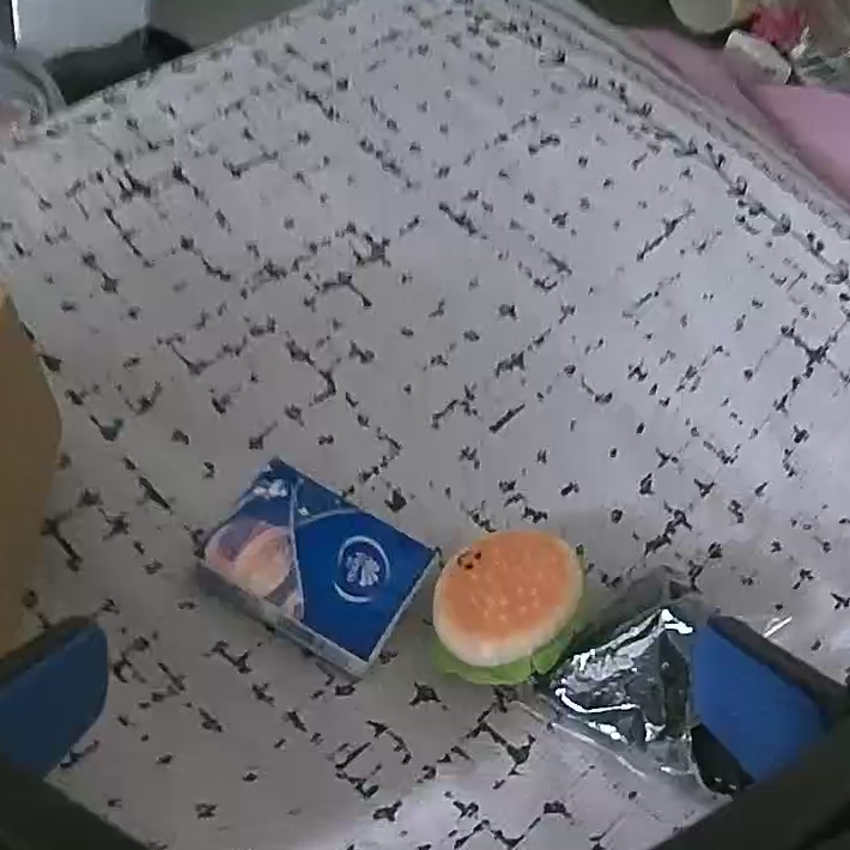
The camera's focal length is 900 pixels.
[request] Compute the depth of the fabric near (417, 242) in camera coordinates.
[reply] 0.407 m
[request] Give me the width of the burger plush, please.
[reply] 0.049 m
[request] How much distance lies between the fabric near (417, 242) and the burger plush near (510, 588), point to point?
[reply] 0.181 m
